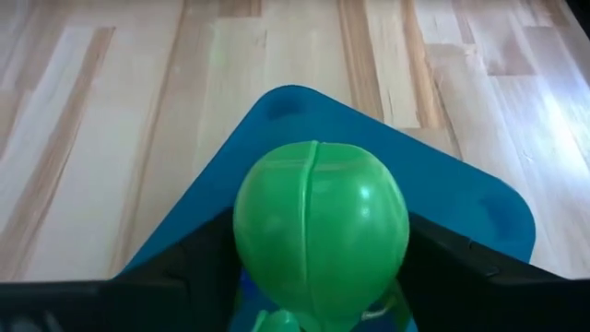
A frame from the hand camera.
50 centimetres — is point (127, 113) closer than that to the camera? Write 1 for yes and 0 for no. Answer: 1
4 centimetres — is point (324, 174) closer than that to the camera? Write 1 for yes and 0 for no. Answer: 0
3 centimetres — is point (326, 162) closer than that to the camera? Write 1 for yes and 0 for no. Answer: 0
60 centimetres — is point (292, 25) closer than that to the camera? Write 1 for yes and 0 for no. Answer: 1
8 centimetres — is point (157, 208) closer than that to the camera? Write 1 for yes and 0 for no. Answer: 0
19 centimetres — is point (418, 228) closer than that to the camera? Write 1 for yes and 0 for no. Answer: 1
